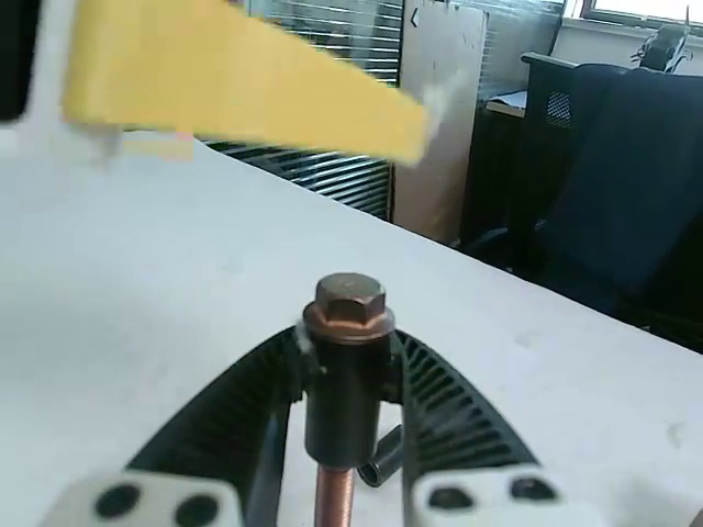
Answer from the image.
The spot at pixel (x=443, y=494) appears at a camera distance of 7.5 centimeters.
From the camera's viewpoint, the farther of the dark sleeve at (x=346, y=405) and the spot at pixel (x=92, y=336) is the spot at pixel (x=92, y=336).
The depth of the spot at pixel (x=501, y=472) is 8.1 centimeters.
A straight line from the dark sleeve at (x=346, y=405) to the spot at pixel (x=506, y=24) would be 162.5 centimeters long.
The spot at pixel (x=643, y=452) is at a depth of 30.3 centimeters.
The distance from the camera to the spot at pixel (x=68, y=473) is 23.5 centimeters.
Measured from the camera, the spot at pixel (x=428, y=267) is 48.4 centimeters away.
